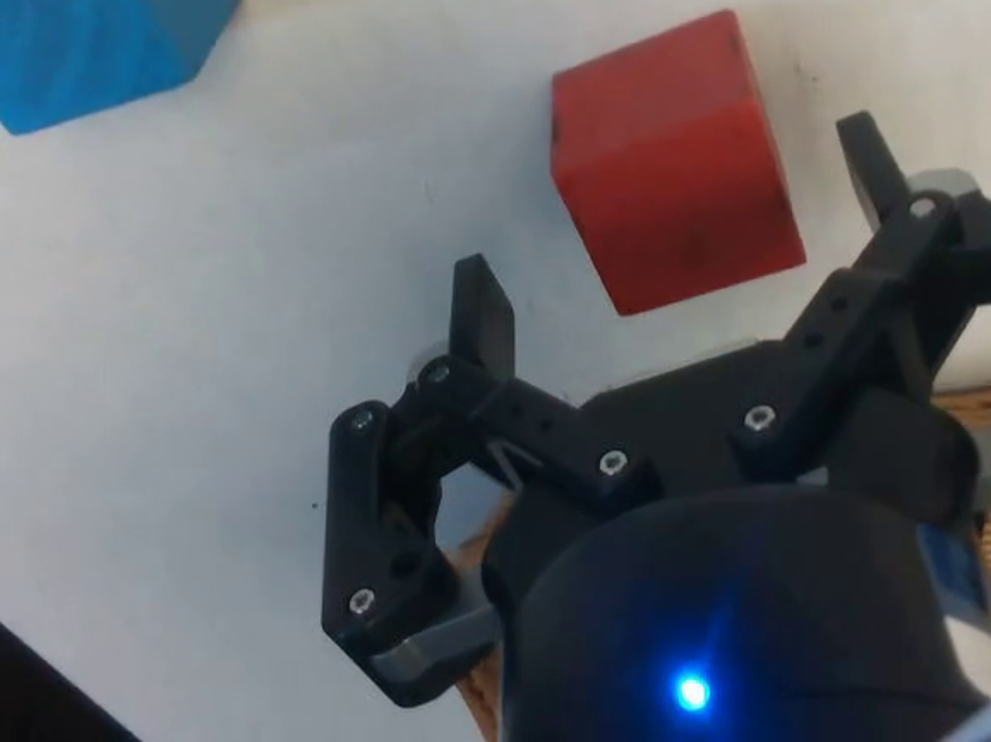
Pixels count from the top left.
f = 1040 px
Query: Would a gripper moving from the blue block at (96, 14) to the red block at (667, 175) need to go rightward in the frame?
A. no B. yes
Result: B.
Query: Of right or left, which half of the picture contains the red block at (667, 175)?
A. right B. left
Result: A.
